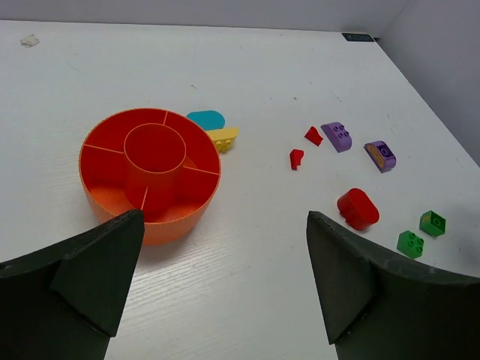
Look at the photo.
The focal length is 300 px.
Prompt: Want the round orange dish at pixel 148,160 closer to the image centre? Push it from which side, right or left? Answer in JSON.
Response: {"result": "left"}

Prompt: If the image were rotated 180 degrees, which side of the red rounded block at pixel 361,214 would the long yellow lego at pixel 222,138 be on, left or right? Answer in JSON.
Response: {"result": "right"}

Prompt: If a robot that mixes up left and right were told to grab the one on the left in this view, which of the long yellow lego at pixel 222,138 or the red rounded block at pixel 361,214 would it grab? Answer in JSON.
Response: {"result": "the red rounded block"}

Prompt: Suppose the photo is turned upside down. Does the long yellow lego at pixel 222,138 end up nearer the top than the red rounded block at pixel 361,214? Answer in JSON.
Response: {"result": "no"}

